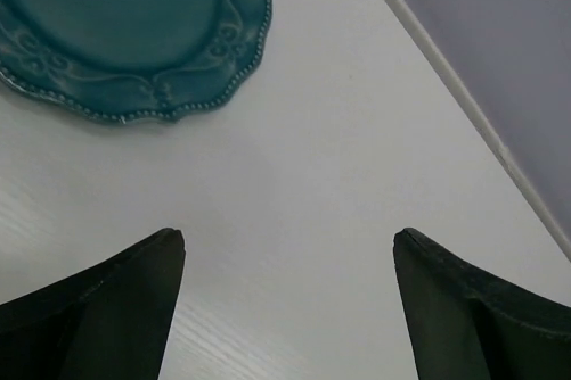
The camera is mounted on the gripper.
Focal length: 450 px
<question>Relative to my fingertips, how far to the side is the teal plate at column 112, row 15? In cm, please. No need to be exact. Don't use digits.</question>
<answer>Eleven centimetres left.</answer>
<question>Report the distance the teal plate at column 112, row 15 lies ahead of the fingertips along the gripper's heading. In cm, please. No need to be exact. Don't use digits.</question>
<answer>Sixteen centimetres.</answer>
